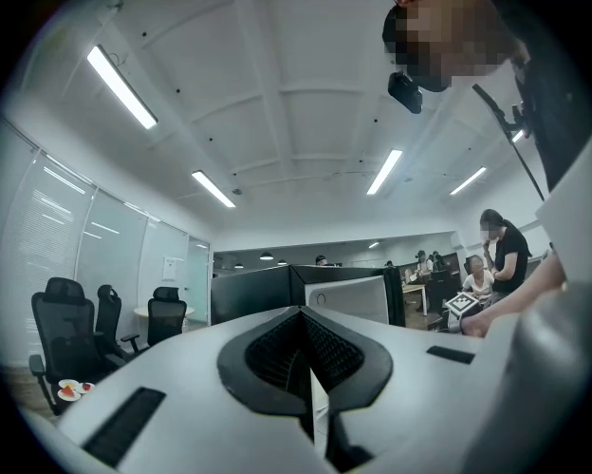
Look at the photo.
Let me know the depth of the ceiling at (x=299, y=105). [cm]
186cm
Looking at this photo, what's the depth of the point at (x=286, y=216), in cm?
394cm
If you stretched a string from the ceiling at (x=299, y=105) straight to the point at (x=286, y=216), how long would it be, in cm?
262cm
Depth reading at the point at (x=377, y=257), in cm?
413cm
Give me the range from the camera to the point at (x=212, y=333). [cm]
7cm
How far is the point at (x=306, y=241) beyond the point at (x=272, y=160) as seen from the camera, in cm?
75cm
Camera-to-point at (x=338, y=130) range, in cm?
229cm
